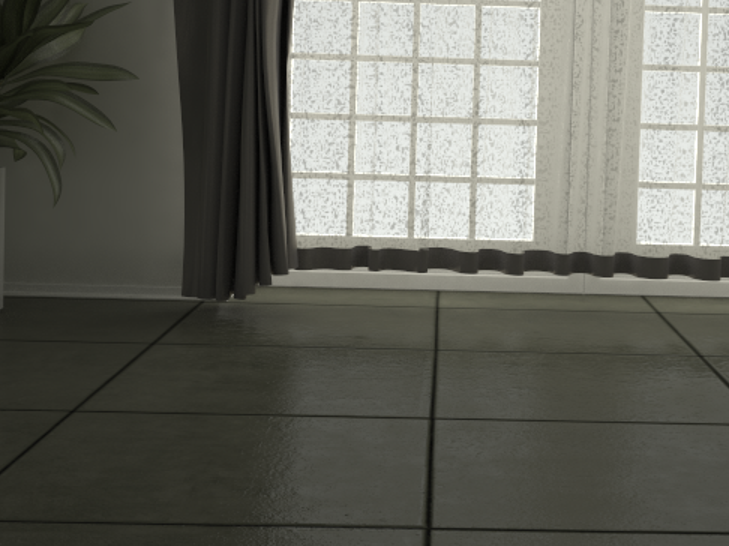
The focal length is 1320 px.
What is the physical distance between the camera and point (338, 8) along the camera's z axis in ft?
11.2

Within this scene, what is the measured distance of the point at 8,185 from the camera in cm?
359

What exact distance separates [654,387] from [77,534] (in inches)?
49.6

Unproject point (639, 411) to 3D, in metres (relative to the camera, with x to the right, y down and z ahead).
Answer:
(0.50, 0.25, 2.38)

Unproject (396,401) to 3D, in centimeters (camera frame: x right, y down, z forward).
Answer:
(6, 23, 245)

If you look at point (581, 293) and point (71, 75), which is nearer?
point (71, 75)

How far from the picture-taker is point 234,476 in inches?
77.9

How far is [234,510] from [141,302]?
1768 mm

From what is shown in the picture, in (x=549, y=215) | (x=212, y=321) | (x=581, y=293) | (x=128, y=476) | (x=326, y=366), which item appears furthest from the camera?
(x=581, y=293)

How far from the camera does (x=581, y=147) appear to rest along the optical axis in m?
3.44

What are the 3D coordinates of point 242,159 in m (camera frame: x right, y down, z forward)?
(-0.29, -0.27, 3.20)

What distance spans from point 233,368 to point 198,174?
2.58 feet

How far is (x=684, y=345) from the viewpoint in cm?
302

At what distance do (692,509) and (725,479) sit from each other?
17cm

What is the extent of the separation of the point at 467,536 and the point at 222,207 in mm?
1701

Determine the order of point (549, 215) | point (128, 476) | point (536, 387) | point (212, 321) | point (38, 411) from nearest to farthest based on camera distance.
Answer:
point (128, 476)
point (38, 411)
point (536, 387)
point (212, 321)
point (549, 215)

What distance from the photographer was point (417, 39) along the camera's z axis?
11.2 ft

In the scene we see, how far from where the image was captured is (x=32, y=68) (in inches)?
140

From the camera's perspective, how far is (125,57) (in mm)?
3525

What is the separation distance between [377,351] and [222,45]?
0.89 metres

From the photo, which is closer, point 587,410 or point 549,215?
point 587,410

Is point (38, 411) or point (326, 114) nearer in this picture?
point (38, 411)

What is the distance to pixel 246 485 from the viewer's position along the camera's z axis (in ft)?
6.35
